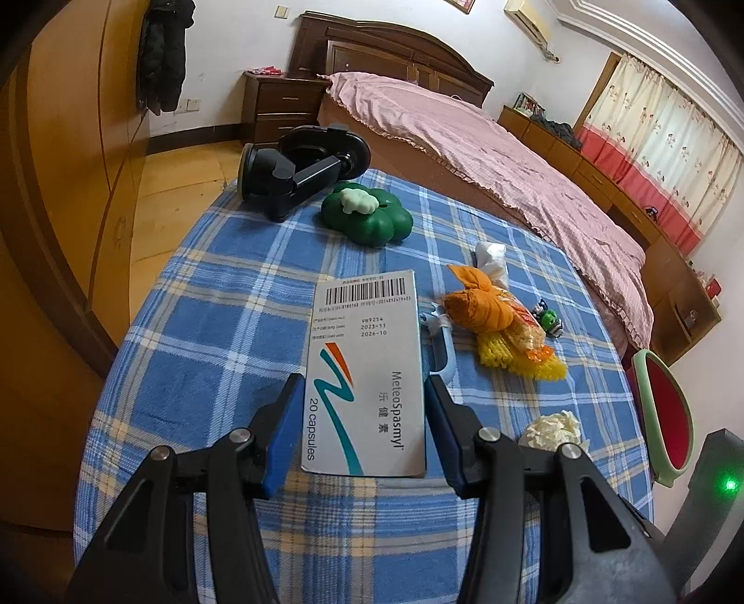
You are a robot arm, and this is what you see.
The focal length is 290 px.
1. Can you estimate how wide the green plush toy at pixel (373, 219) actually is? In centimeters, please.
9.0 centimeters
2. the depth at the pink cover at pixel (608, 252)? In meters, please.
0.754 meters
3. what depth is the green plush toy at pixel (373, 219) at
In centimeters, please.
26.0 centimeters
